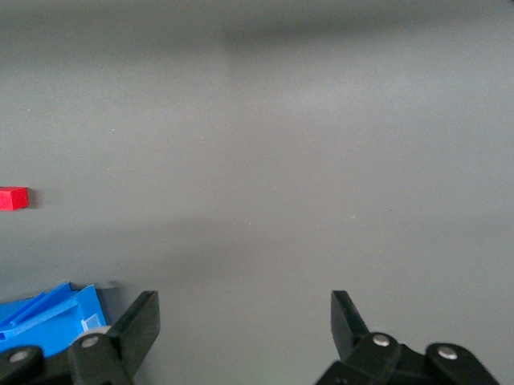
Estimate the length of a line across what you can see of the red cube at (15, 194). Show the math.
Actual span ~ 4.3 cm
Endpoints: (15, 186), (15, 210)
Span in the image = 210 - 186 = 24 px
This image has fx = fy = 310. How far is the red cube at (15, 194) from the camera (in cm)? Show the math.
Distance from the camera = focal length * actual span / span in the image = 310 * 4.3 / 24 = 55.5 cm
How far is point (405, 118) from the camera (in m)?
0.54
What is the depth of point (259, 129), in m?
0.54
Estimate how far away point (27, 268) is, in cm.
59.1
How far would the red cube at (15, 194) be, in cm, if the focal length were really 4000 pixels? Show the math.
Distance from the camera = focal length * actual span / span in the image = 4000 * 4.3 / 24 = 716.7 cm
